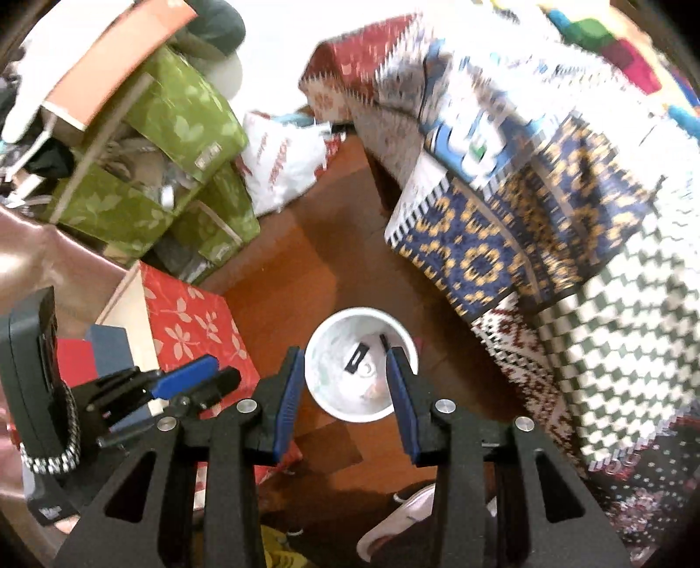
> quick q: the surface at (213, 115) farther from cam than the surface at (550, 299)? Write 1 for yes and 0 for no.
1
> Say the depth of the surface at (341, 493). A rough figure will do.
20 in
> Can you tell me whether the surface at (178, 105) or the surface at (280, 164) is closer to the camera?
the surface at (178, 105)
> The surface at (324, 474) vs the surface at (495, 169): is the first one nearer the camera? Write 1 for yes and 0 for no.
0
> How distant is the surface at (550, 299) from the surface at (324, 474)? A rough figure will do.
24 in
> How far from the surface at (213, 115) is the surface at (495, 169)? A rough figure will do.
19 in
